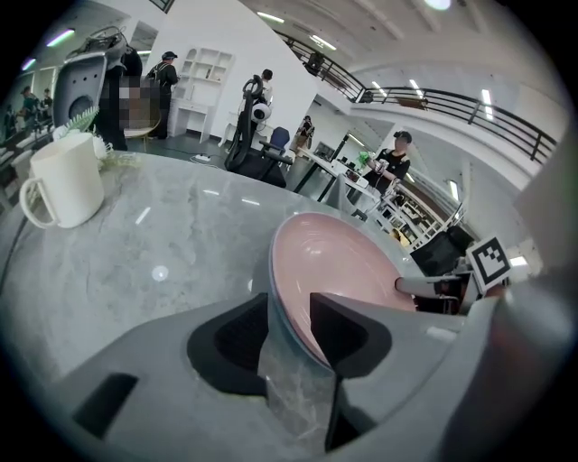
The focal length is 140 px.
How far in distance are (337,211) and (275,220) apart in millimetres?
251

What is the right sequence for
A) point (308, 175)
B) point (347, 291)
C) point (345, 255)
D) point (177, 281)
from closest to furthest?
point (177, 281) → point (347, 291) → point (345, 255) → point (308, 175)

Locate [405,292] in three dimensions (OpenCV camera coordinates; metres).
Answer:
(0.202, 0.117, 0.179)

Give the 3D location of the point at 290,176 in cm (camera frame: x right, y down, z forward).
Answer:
(2.3, -112.8, 300.0)

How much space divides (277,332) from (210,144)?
3.250 metres

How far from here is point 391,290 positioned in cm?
19.7

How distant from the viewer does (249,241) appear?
0.181 m

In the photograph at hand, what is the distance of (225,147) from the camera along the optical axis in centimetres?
249.1

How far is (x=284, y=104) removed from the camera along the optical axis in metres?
2.416

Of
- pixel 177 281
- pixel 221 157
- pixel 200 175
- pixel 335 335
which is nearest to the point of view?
pixel 335 335

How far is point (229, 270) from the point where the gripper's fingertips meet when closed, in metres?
0.080

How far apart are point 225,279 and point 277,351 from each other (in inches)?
3.48

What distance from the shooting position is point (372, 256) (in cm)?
19.7

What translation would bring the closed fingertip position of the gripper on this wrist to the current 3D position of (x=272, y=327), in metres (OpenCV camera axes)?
(-0.025, 0.047, 0.005)

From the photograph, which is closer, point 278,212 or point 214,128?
point 278,212

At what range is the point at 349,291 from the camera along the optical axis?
0.160 metres

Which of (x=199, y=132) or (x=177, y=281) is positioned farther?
(x=199, y=132)

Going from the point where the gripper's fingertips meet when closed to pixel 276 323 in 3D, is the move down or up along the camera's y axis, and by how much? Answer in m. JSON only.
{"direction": "down", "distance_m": 0.046}

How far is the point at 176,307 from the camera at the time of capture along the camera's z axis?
8.8 centimetres

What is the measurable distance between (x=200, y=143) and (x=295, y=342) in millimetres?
3267

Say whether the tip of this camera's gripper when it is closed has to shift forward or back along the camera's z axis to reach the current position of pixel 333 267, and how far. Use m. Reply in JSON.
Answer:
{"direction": "forward", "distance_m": 0.063}

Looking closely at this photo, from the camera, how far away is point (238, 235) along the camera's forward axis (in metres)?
0.181

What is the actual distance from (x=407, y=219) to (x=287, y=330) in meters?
3.123

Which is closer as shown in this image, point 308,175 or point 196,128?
point 308,175

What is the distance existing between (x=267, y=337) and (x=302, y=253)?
9.7cm

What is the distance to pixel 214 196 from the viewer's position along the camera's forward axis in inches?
8.37

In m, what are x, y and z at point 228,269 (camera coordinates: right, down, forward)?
(-0.068, 0.048, 0.139)
